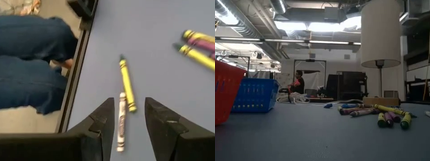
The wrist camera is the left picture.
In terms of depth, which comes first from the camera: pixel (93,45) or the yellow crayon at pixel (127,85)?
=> I'd say the yellow crayon at pixel (127,85).
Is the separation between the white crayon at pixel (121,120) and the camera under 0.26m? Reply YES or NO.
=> YES
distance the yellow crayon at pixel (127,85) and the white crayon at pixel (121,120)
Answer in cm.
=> Around 5.1cm.
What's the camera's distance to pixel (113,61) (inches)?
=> I'd estimate 9.5in.
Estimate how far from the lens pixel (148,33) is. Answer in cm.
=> 22.9cm or so.
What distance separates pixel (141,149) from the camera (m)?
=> 0.187m.
